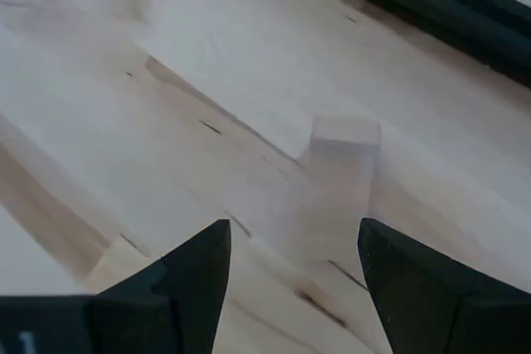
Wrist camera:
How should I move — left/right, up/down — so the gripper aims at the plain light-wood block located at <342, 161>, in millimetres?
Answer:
Aligning the claw with the plain light-wood block located at <342, 161> in the gripper frame takes 30 mm right and 7 mm up.
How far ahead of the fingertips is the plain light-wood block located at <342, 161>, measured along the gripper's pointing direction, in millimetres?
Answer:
The approach depth from the fingertips to the plain light-wood block located at <342, 161> is about 62 mm.
